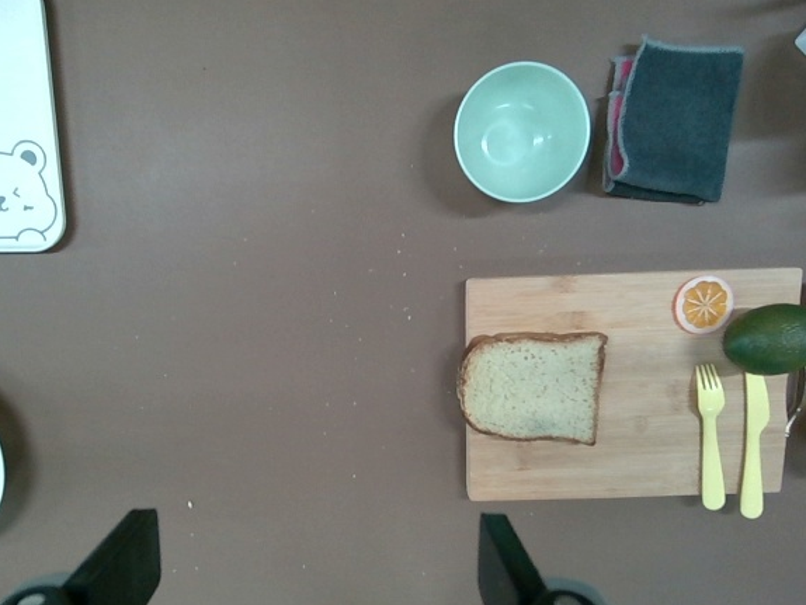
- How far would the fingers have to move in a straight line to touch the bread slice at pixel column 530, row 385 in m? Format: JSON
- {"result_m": 0.416}
